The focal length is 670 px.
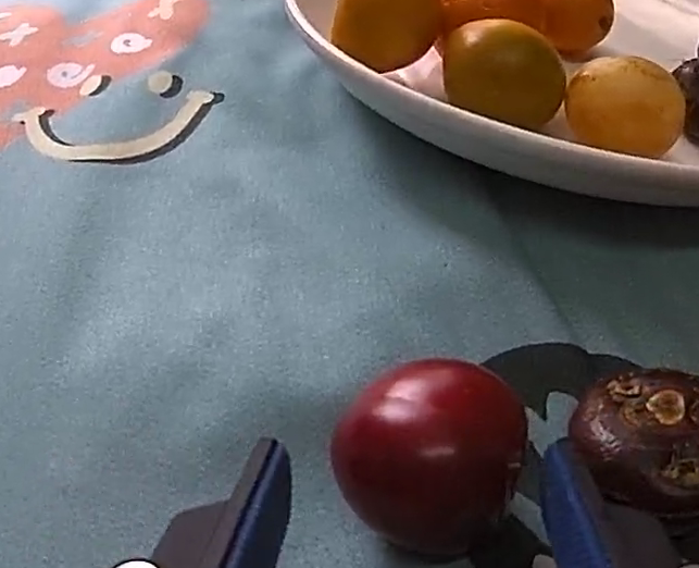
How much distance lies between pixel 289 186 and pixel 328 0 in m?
0.101

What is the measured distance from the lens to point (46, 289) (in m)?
0.180

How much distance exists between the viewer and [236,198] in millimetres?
208

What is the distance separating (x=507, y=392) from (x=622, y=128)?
103 millimetres

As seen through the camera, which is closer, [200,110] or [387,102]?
[387,102]

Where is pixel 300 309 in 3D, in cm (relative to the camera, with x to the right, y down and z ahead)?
(-1.3, 0.7, 17.7)

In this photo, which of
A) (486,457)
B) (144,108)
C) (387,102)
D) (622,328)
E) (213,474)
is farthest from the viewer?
(144,108)

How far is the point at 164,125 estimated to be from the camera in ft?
0.766

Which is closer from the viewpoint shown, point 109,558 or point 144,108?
point 109,558

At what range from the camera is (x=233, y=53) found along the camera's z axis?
0.873 feet

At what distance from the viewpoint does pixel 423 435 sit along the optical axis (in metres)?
0.119

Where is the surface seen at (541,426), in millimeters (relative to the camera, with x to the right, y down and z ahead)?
(46, 35, 155)

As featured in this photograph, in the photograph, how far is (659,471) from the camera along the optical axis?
122 mm

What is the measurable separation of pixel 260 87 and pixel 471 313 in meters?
0.132

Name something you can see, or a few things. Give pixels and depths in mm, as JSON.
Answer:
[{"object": "coral heart", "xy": [38, 75], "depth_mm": 252}, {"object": "dark red fruit", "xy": [432, 456], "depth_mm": 117}]

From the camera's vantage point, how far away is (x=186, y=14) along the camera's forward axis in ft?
0.932

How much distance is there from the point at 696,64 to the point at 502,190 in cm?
9.6

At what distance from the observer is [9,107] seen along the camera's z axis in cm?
23.7
